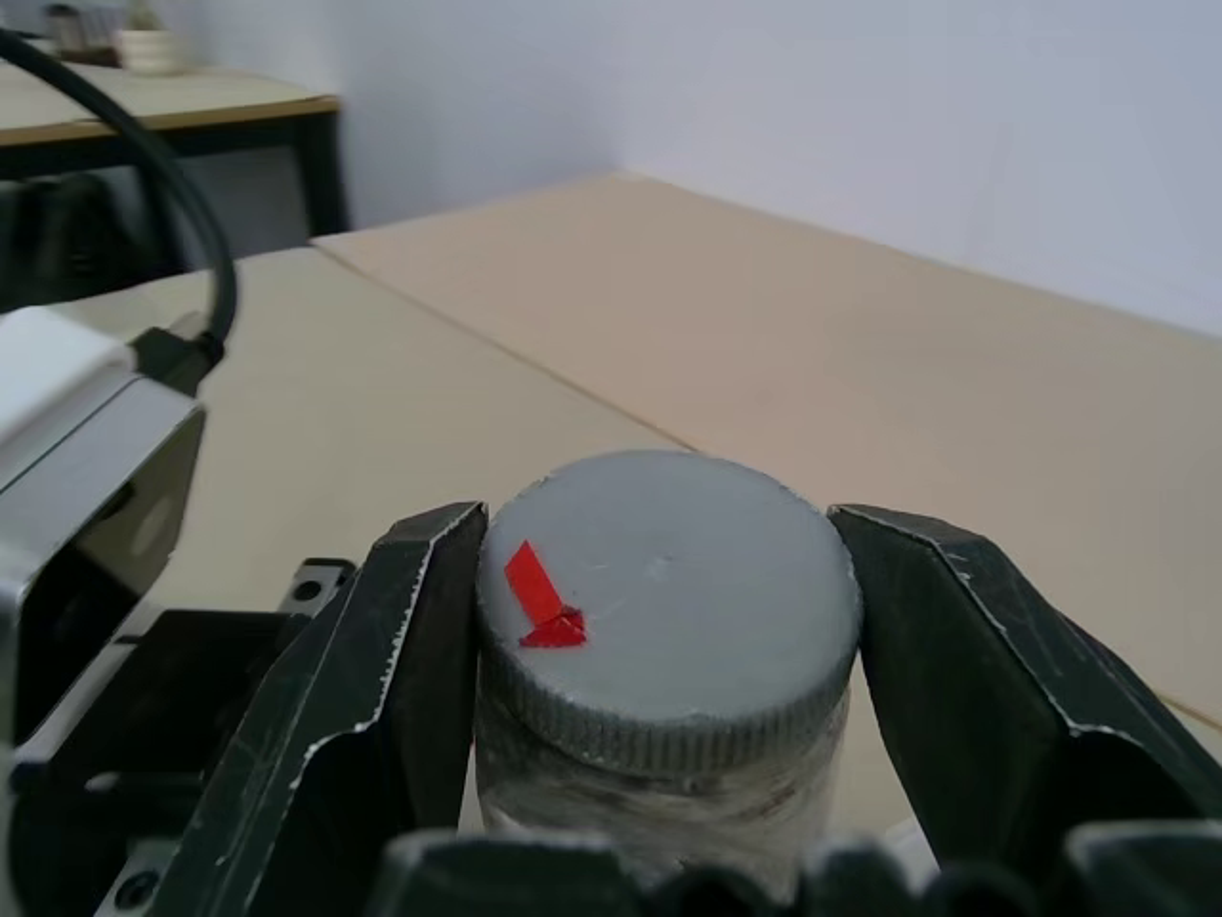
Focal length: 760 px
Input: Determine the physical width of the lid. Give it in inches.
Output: 1.7 inches
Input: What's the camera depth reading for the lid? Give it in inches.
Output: 3.3 inches
